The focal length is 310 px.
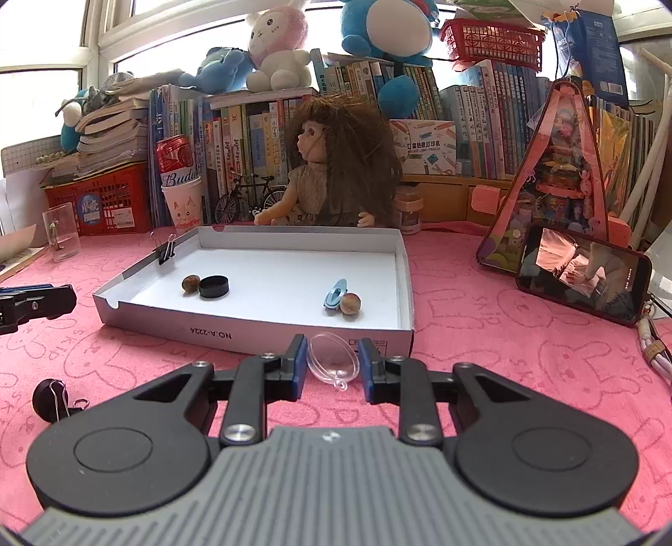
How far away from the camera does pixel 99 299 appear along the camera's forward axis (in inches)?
9.48

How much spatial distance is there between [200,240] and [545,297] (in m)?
0.473

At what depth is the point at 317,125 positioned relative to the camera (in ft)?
1.357

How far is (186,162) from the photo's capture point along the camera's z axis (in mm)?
485

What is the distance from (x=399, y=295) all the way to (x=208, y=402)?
25.2cm

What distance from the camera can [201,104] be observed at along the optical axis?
51.4 cm

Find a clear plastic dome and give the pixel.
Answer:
(331,362)

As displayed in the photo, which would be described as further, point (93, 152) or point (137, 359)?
point (93, 152)

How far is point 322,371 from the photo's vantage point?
0.707ft

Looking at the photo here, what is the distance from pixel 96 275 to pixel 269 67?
0.495m

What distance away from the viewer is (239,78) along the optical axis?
0.564m

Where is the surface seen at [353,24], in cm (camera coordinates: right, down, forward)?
(3.9, -45.0, 45.1)

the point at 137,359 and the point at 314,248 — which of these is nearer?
the point at 137,359

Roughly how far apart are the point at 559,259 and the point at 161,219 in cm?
69.4

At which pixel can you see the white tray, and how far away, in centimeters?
(253, 334), 22.1 centimeters

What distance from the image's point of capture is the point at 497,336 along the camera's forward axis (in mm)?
242

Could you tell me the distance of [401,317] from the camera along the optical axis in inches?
10.61

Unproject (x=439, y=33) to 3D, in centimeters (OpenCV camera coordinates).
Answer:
(23.0, -50.5, 50.5)

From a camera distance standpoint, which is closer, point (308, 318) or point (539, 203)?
point (308, 318)
